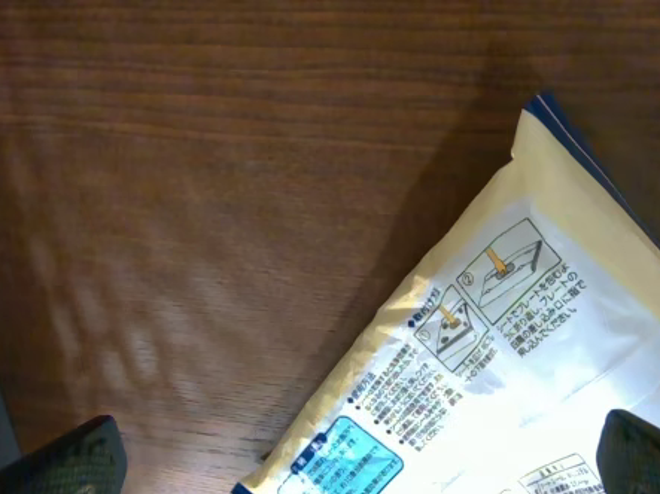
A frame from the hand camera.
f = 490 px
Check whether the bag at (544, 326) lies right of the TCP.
yes
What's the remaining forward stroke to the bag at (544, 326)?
0.045 m
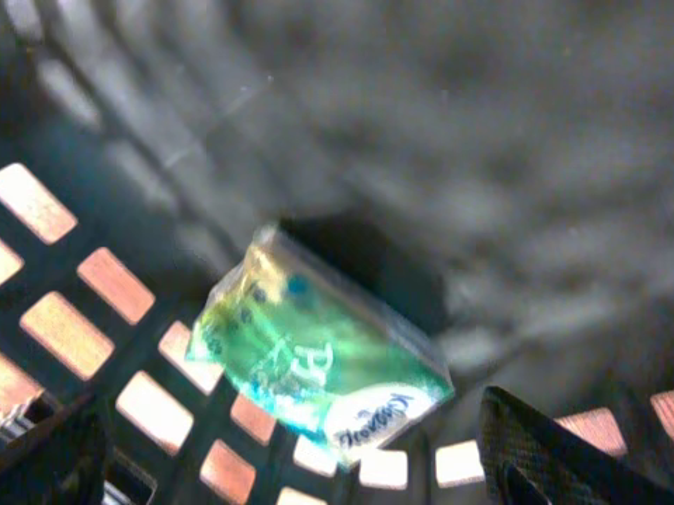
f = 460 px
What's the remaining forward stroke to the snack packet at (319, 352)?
0.034 m
